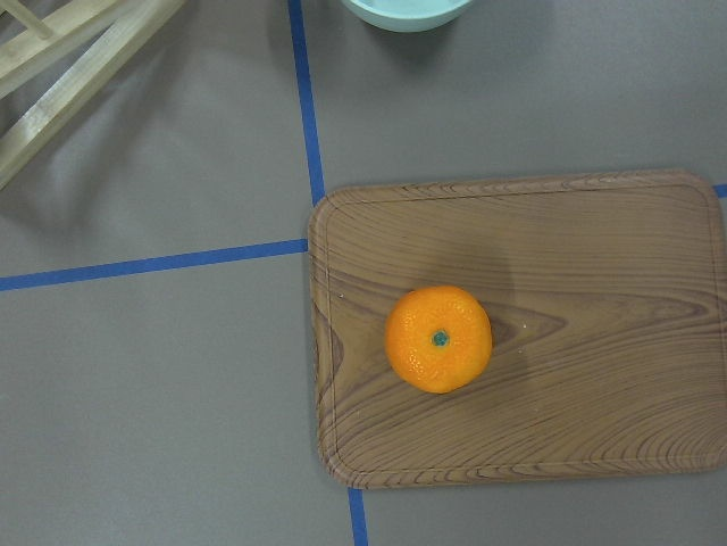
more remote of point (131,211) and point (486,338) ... point (131,211)
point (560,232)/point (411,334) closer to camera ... point (411,334)
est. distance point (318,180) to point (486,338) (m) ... 0.173
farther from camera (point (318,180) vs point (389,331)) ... point (318,180)
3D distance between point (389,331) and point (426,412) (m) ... 0.079
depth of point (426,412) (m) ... 0.379
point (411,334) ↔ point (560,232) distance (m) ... 0.144
